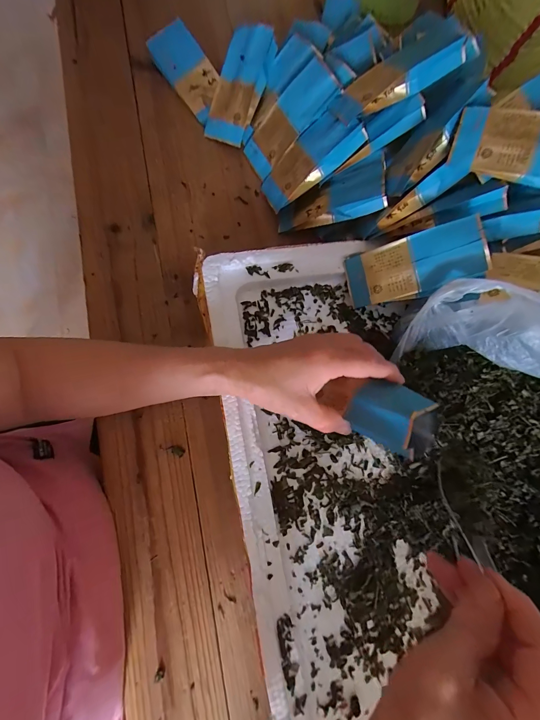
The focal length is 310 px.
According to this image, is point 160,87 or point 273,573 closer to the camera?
point 273,573

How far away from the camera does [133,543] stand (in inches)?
11.61

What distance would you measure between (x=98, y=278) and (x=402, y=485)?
40.0 centimetres

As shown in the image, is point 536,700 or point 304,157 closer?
point 536,700

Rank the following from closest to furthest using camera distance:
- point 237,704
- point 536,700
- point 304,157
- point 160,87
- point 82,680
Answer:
point 536,700
point 82,680
point 237,704
point 304,157
point 160,87

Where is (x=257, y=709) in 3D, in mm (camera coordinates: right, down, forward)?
(-12, 317, 282)

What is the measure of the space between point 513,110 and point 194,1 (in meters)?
0.680

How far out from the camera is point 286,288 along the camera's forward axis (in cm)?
35.7

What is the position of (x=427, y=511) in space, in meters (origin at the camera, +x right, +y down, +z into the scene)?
(0.155, 0.149, 0.306)

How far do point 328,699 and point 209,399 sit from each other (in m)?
0.284

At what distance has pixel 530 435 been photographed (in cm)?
27.4

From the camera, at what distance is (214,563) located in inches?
11.96

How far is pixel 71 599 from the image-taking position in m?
0.235

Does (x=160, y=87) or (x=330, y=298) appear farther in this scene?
(x=160, y=87)

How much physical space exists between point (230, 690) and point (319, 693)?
8.0cm

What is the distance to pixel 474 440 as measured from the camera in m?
0.296

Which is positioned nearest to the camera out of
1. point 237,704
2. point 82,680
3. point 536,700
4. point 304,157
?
point 536,700

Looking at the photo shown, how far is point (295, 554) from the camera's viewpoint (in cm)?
29.5

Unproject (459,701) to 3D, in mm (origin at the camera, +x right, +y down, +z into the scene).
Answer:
(94, 170, 155)

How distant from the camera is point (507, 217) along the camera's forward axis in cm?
30.0

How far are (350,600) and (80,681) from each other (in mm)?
224

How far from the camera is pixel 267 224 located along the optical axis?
0.401 metres

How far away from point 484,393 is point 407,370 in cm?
6.8
